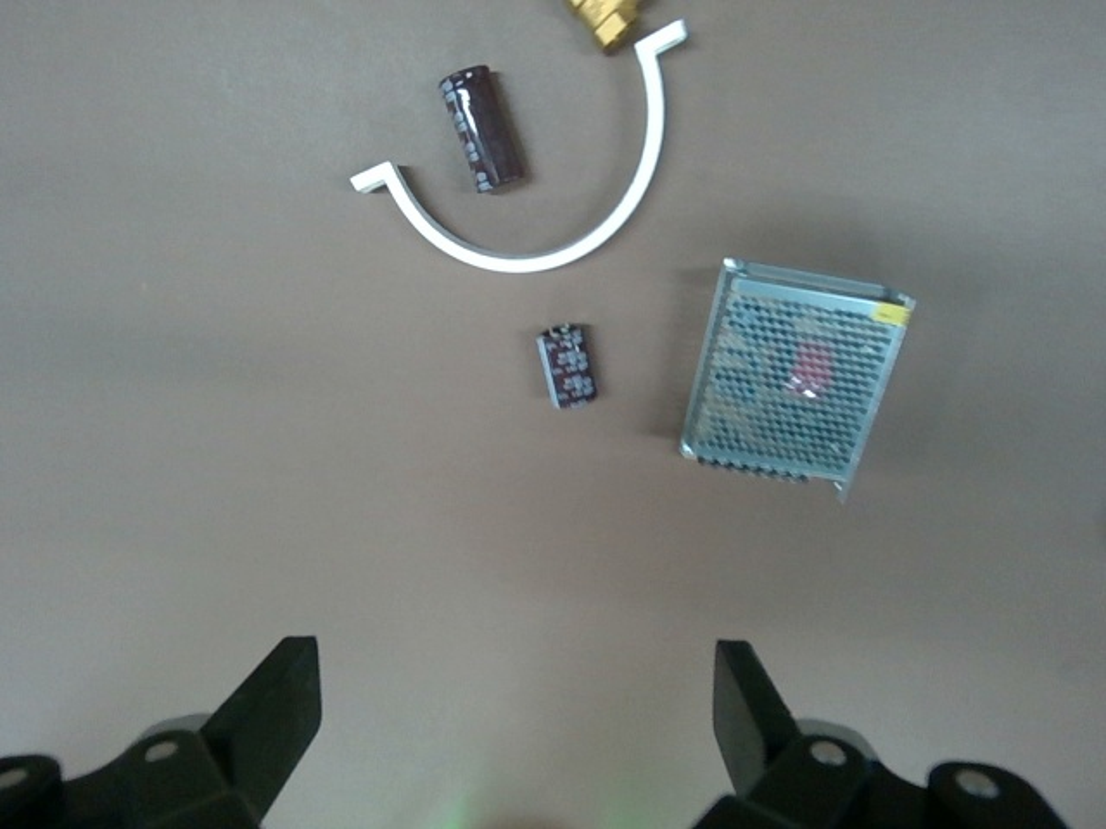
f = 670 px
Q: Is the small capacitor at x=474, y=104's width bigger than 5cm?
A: No
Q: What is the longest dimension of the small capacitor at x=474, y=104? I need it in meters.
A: 0.061m
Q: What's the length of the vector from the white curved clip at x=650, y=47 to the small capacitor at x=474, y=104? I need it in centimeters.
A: 9.7cm
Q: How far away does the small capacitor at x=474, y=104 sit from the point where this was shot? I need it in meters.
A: 0.358m
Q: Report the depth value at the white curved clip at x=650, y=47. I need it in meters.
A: 0.343m
